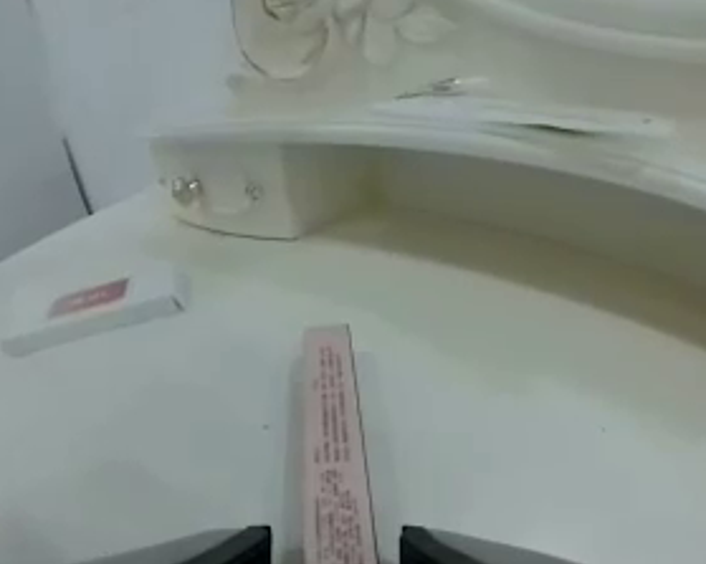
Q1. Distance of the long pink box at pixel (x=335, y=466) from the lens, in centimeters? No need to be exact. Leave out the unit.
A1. 11

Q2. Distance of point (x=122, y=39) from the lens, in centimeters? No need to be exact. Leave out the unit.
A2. 51

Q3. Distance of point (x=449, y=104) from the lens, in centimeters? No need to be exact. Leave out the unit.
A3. 23

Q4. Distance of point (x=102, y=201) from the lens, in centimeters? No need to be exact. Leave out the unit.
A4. 82

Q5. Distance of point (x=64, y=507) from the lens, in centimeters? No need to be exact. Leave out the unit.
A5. 11

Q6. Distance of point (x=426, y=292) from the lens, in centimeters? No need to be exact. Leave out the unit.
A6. 22

